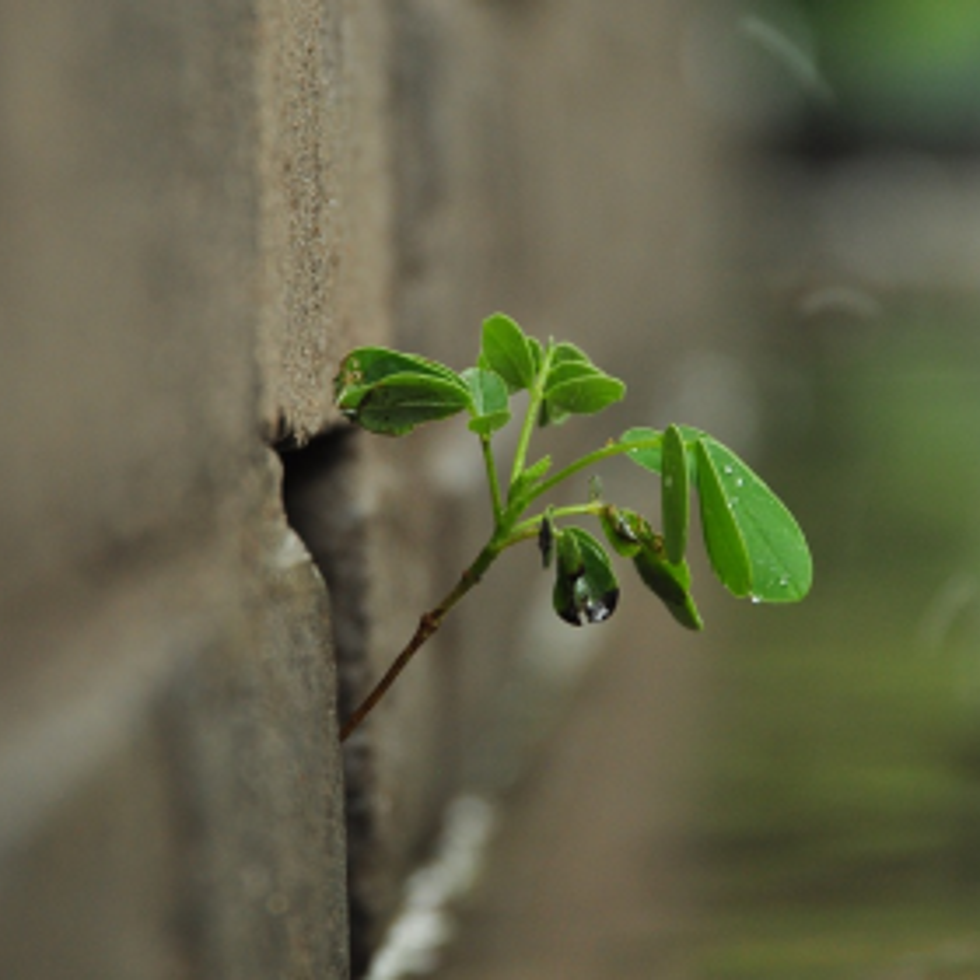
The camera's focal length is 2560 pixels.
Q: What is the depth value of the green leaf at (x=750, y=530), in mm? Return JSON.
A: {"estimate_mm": 315}
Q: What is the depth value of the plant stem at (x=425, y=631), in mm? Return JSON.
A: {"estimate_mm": 334}
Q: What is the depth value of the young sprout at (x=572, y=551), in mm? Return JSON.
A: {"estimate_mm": 319}
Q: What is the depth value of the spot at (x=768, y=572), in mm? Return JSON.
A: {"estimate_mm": 312}
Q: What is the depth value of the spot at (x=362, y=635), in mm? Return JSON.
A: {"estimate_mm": 385}
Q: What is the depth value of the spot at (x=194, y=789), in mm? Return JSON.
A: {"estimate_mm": 287}
